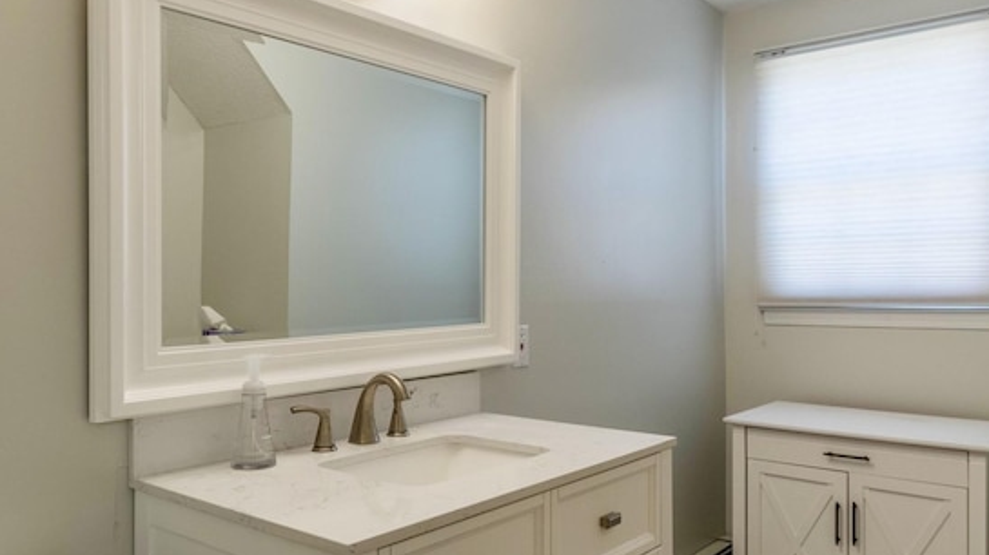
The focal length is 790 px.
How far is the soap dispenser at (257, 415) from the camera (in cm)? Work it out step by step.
Opposite edges: (256, 359), (243, 470)
Real span ≈ 19.8 cm
Apparent span = √((256 − 243)² + (470 − 359)²) = 112 px
Distance = focal length × real span ÷ apparent span = 790 × 19.8 ÷ 112 = 139.7 cm
